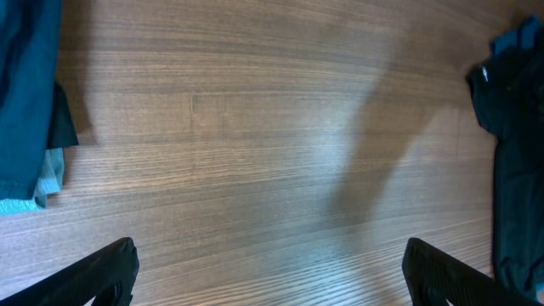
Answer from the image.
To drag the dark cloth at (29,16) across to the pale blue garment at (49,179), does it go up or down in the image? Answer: down
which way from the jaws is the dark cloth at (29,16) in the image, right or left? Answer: left
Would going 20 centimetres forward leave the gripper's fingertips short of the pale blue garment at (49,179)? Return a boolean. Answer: false
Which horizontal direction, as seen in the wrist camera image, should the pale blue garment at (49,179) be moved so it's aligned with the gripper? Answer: right
